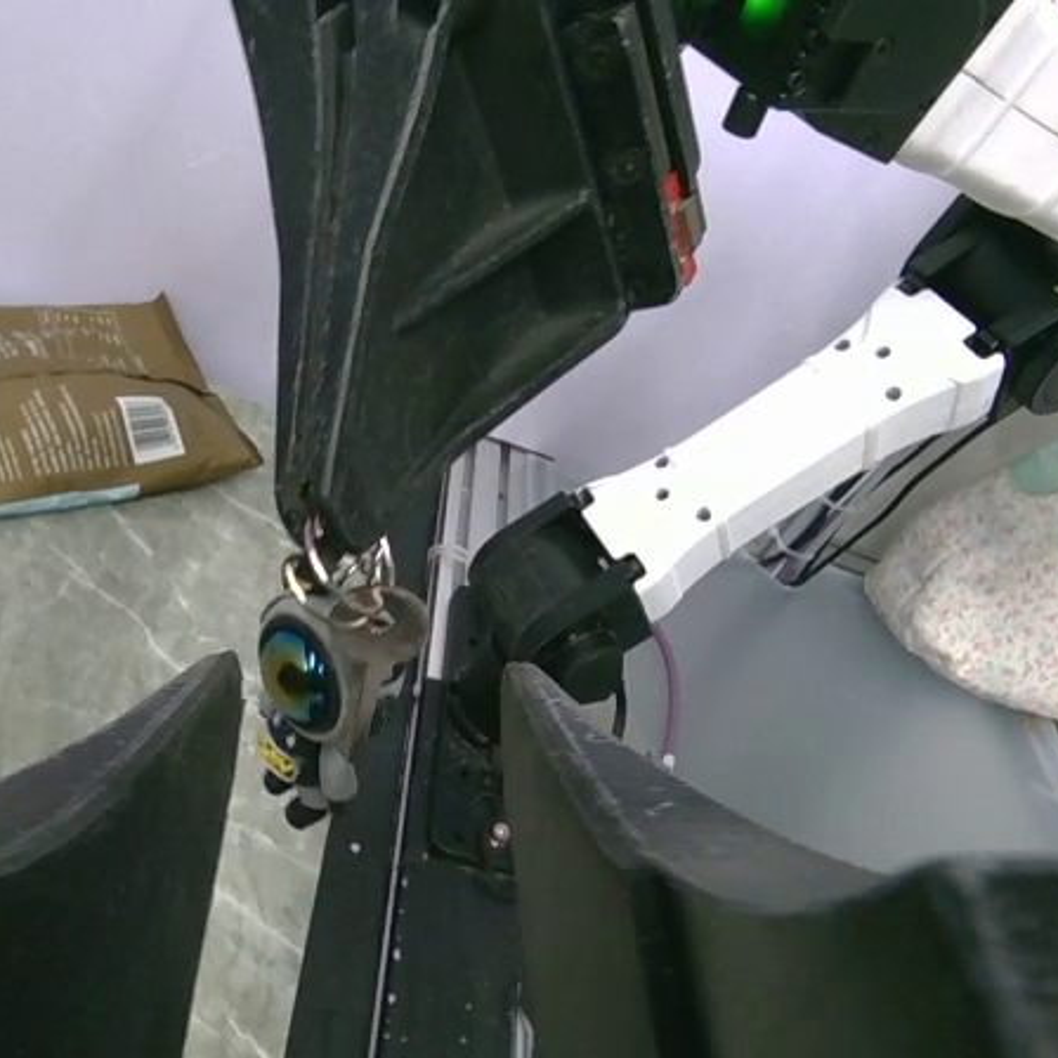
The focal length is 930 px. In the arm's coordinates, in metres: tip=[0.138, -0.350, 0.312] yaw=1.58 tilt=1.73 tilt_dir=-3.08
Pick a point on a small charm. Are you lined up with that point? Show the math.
Small charm: at (308, 686)
Spot straight below the gripper: (368, 682)
Offset right in the picture ≈ -0.009 m
Offset up in the picture ≈ -0.002 m
Picture right, in the arm's axes = (cos(yaw), sin(yaw)) = (cos(1.58), sin(1.58)) = (-0.009, 1.000)
Picture up, in the arm's axes = (-sin(yaw), cos(yaw)) = (-1.000, -0.009)
Move = offset right × picture right + offset up × picture up = -0.009 × (-0.009, 1.000) + (-0.002) × (-1.000, -0.009) = (0.002, -0.009) m
New position = tip + move = (0.138, -0.350) + (0.002, -0.009) = (0.140, -0.359) m
Distance to move = √(0.002² + (-0.009)²) = 0.009 m
Lined up (within 0.02 m)? 0.009 < 0.02, so yes
